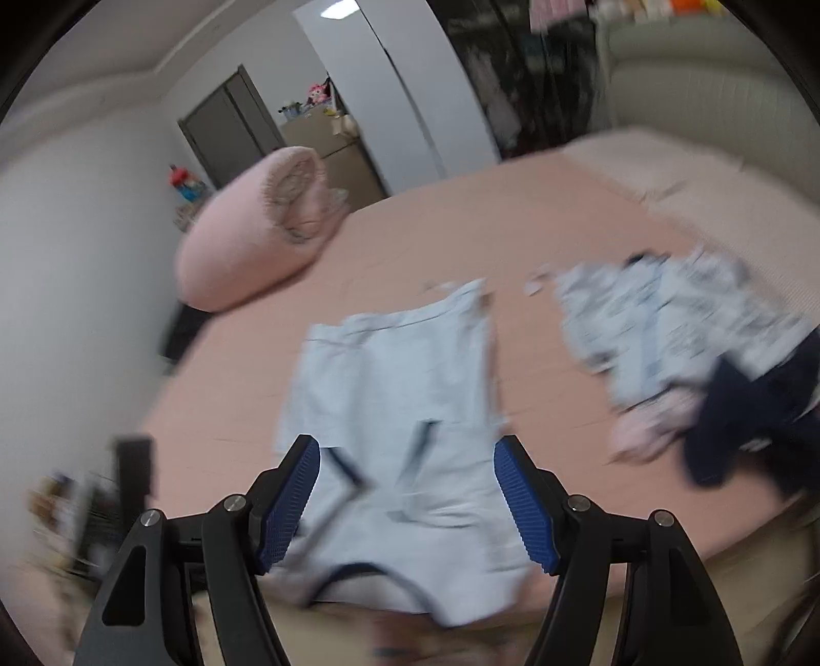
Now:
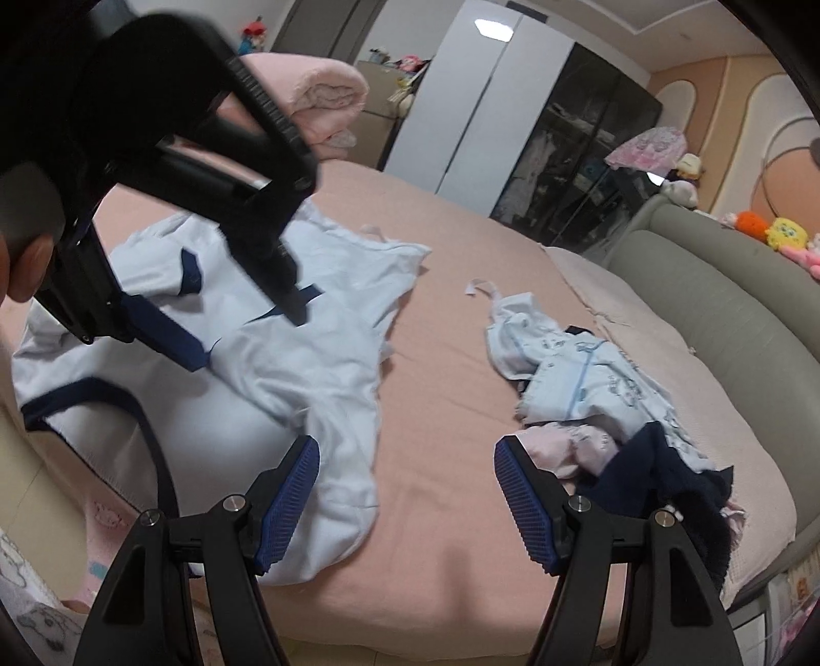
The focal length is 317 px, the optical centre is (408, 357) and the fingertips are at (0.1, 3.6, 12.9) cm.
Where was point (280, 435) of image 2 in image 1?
[464, 535]
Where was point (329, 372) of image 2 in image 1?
[472, 481]
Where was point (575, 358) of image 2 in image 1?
[640, 318]
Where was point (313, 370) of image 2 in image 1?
[462, 486]
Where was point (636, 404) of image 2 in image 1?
[707, 341]
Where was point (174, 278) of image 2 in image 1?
[344, 484]
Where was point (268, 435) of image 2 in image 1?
[456, 538]
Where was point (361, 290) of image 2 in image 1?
[457, 383]
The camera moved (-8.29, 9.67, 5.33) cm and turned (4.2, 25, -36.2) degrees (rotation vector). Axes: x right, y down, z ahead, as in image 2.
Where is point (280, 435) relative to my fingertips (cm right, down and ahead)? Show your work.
In image 1: (464, 535)
Lens distortion: too large to triangulate
Depth by eye ~ 15.1 cm
Right of the camera ~ -6.7 cm
Down from the camera ~ 4.1 cm
From the fingertips = (right, down, depth) - fingertips = (-6.7, 4.1, 15.1) - (0.1, 3.6, 12.9) = (-6.8, 0.5, 2.2) cm
Is that point where the fingertips would close? no
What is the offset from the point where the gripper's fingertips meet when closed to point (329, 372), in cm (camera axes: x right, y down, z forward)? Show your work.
In image 1: (472, 481)
Lens distortion: too large to triangulate
Depth by eye ~ 18.3 cm
Right of the camera = (x - centre x) * depth / focal length = (329 - 408) * 18.3 / 317 = -4.6 cm
Down from the camera = (y - centre y) * depth / focal length = (372 - 357) * 18.3 / 317 = 0.9 cm
From the fingertips = (right, down, depth) - fingertips = (-4.6, 0.9, 18.3) - (0.1, 3.6, 12.9) = (-4.7, -2.7, 5.4) cm
Is that point where the fingertips would close? no
